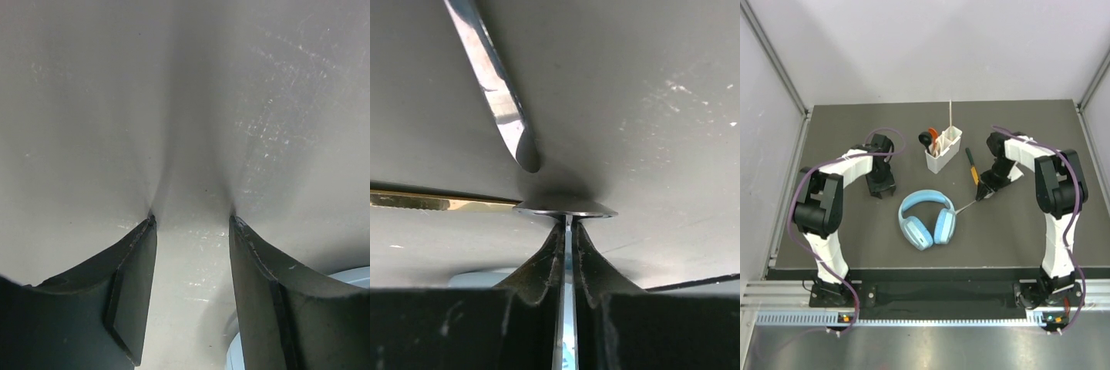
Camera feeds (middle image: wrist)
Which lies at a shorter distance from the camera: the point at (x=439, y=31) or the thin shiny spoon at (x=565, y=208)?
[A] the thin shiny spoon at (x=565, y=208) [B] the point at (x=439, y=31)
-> B
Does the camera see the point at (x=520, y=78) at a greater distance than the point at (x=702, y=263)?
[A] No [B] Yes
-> A
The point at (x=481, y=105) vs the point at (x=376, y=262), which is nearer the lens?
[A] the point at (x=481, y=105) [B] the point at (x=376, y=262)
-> A
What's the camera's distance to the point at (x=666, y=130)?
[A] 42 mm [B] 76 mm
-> B
